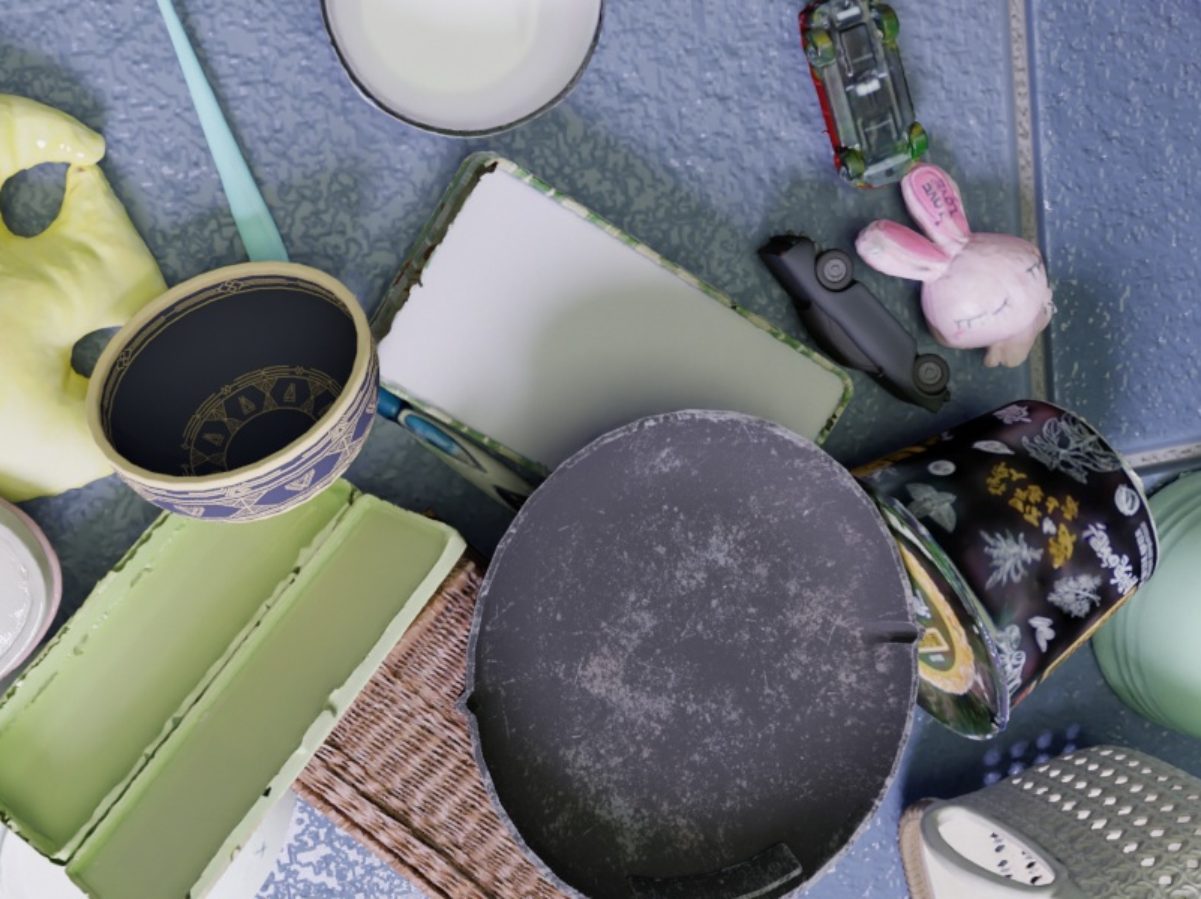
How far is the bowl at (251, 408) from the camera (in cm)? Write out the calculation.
Opposite edges: (86, 393), (377, 391)
True span ≈ 11.7 cm
Span in pixels = sqrt((377 - 86)^2 + (393 - 391)^2) = 291 px
Focal length ≈ 1380 px
Depth = focal length * true span / span in pixels = 1380 * 11.7 / 291 = 55.5 cm
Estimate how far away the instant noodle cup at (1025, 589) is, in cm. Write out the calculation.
Opposite edges: (920, 443), (1001, 731)
True span ≈ 13.9 cm
Span in pixels = sqrt((1001 - 920)^2 + (731 - 443)^2) = 299 px
Depth = focal length * true span / span in pixels = 1380 * 13.9 / 299 = 64.2 cm
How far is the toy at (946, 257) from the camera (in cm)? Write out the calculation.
Opposite edges: (868, 224), (1028, 355)
True span ≈ 9.8 cm
Span in pixels = sqrt((1028 - 868)^2 + (355 - 224)^2) = 207 px
Depth = focal length * true span / span in pixels = 1380 * 9.8 / 207 = 65.3 cm
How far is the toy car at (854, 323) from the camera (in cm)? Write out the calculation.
Opposite edges: (772, 236), (936, 412)
True span ≈ 11.3 cm
Span in pixels = sqrt((936 - 772)^2 + (412 - 236)^2) = 241 px
Depth = focal length * true span / span in pixels = 1380 * 11.3 / 241 = 64.7 cm
